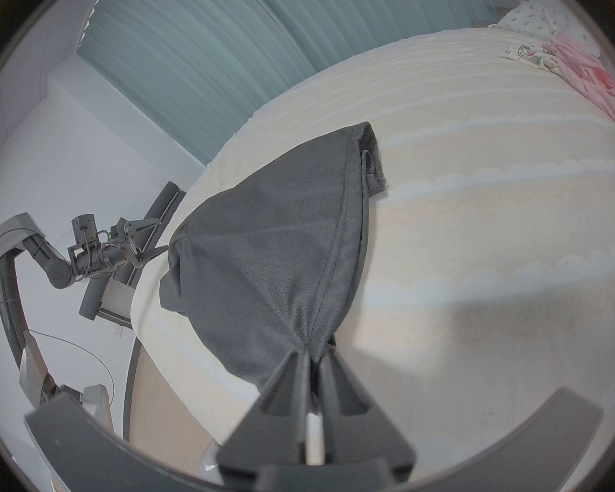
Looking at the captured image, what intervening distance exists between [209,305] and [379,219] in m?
0.155

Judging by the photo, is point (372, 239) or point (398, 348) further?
point (372, 239)

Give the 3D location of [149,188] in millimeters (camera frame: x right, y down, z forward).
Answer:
(-1702, -637, 1513)

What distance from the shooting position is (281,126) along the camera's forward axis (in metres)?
0.401

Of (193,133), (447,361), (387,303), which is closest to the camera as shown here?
(447,361)

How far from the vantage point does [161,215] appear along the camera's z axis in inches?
62.54

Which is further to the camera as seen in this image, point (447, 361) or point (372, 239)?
point (372, 239)

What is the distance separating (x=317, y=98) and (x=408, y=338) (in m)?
0.541

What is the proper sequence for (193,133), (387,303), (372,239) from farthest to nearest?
(193,133) > (372,239) > (387,303)

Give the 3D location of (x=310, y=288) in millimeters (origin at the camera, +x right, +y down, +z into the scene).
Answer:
(1, 25, 102)

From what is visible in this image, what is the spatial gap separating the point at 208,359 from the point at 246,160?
40.5 cm

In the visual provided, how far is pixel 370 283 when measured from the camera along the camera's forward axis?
10.0 cm

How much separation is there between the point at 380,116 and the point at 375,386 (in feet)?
0.882

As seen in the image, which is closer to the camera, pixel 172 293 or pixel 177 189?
pixel 172 293

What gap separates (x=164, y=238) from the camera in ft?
1.689

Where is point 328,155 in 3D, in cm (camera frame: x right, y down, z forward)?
(1.8, -7.9, 14.7)

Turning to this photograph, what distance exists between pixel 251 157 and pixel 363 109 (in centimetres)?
26.7

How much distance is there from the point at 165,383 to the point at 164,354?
0.142 ft

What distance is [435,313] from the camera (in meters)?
0.072

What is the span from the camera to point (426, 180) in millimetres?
113

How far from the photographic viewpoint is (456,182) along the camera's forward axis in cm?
9.8

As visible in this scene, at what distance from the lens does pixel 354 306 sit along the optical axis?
0.097m

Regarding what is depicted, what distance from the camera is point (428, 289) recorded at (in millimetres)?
80
